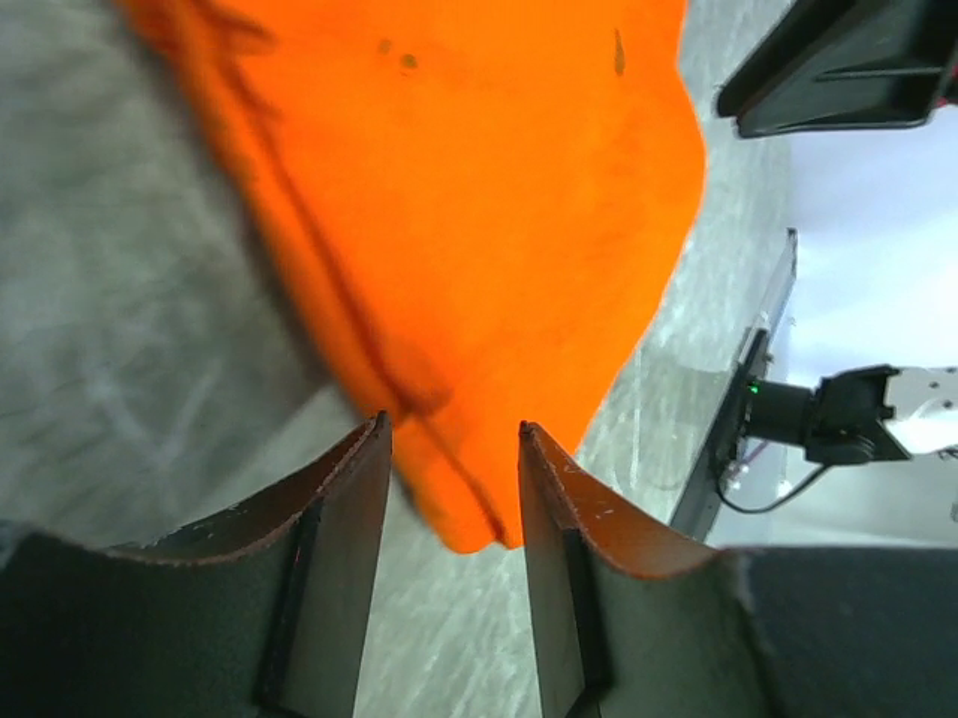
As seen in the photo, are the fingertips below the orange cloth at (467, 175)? Yes.
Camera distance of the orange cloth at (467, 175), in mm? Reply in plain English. 162 millimetres, roughly.
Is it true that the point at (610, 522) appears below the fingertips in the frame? Yes.
